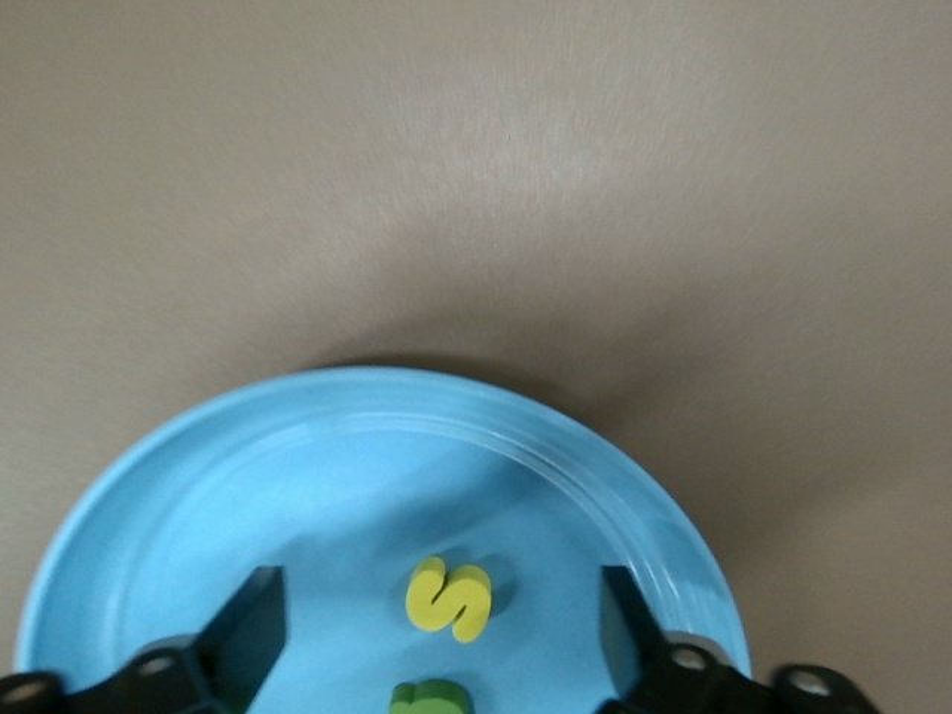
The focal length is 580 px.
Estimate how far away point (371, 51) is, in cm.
15.3
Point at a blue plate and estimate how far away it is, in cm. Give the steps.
Position in the image: (348, 475)
Opposite edges: (55, 540), (701, 540)
Size in the image = 701 - 55 = 646 px
Real size: about 16.8 cm
Distance from the camera = focal length * real size / size in the image = 580 * 16.8 / 646 = 15.1 cm
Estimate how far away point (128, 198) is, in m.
0.160
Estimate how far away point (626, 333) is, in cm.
16.3
